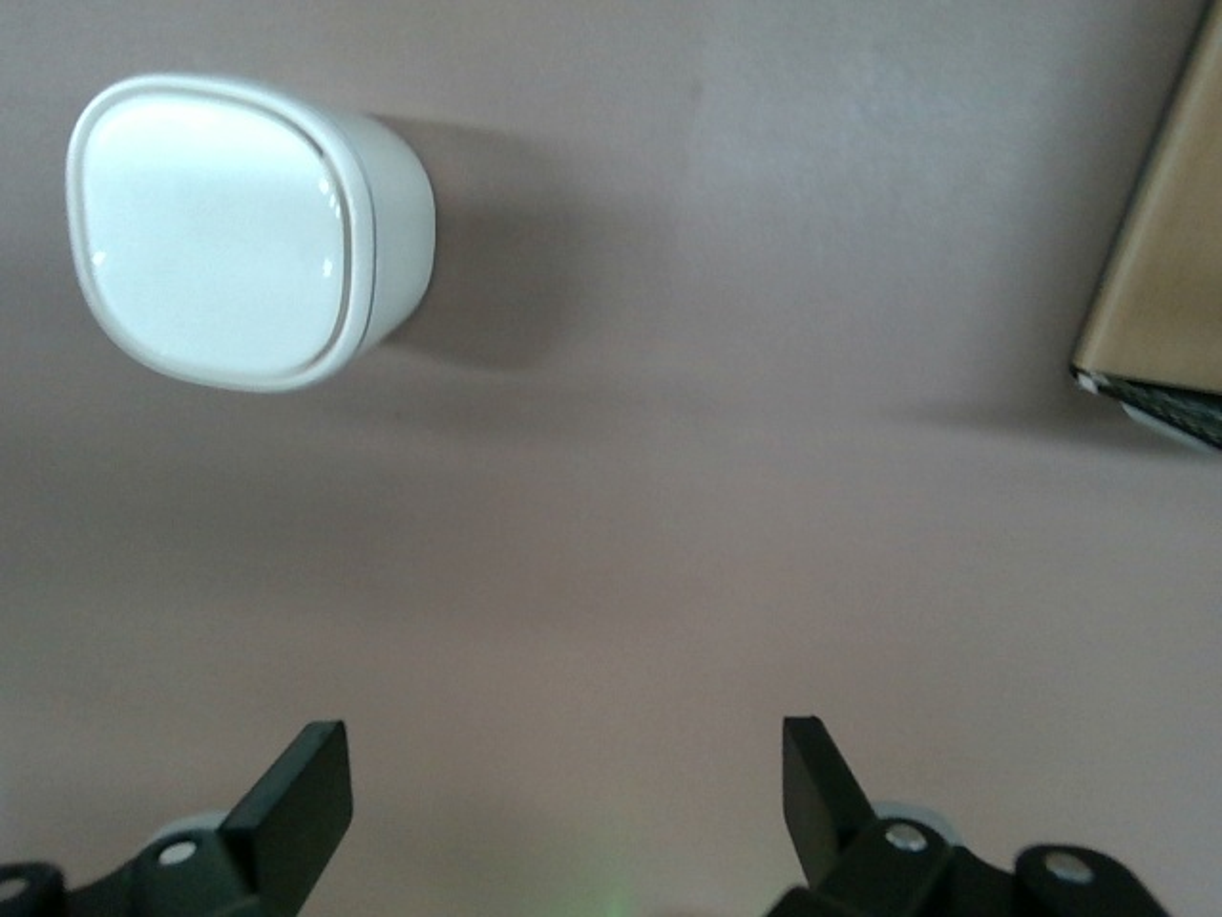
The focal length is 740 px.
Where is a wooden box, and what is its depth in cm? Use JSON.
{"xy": [1159, 270], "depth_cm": 40.3}
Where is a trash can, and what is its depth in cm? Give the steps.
Position in the image: (237, 230)
Endpoints: (214, 387), (273, 91)
Apparent size = √((273 - 214)² + (387 - 91)²) = 302 px
Actual size ≈ 13.4 cm
Distance from the camera = focal length · actual size / apparent size = 740 · 13.4 / 302 = 32.8 cm
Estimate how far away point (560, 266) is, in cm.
44.6
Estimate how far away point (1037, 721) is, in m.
0.549
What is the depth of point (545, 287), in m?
0.451
